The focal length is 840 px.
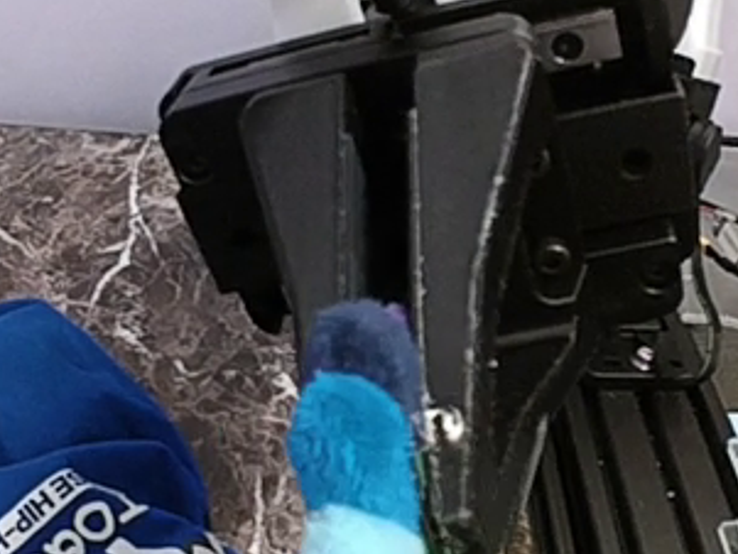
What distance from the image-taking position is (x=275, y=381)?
42.0 centimetres

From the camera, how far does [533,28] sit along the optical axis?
0.151m

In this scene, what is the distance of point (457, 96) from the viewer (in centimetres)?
12.7

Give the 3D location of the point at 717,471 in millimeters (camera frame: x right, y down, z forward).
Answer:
(171, 100, 387)

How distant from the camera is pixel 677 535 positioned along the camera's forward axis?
1.167ft

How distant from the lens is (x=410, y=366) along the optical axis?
0.317 feet

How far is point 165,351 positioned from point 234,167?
0.951 feet

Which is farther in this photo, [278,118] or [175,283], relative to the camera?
[175,283]

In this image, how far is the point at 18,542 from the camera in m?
0.261

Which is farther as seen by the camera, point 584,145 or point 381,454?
point 584,145

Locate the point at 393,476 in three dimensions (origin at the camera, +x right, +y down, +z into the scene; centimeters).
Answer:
(0.2, 2.0, 8.1)

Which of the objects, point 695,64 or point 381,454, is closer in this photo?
point 381,454

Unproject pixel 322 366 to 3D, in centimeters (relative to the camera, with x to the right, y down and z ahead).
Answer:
(-0.5, 1.0, 9.1)

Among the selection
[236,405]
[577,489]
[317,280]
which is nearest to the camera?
[317,280]

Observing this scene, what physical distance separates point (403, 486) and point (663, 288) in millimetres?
100

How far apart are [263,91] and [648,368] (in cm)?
34.3

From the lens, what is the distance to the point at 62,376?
1.142 ft

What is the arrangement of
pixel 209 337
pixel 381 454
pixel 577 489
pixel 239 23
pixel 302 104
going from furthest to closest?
pixel 239 23
pixel 209 337
pixel 577 489
pixel 302 104
pixel 381 454

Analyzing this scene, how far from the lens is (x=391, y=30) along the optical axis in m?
0.155

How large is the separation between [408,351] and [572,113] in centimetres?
7.4

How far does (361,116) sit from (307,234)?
0.032 m

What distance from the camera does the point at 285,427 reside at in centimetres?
39.5

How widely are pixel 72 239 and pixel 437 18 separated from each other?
1.301ft
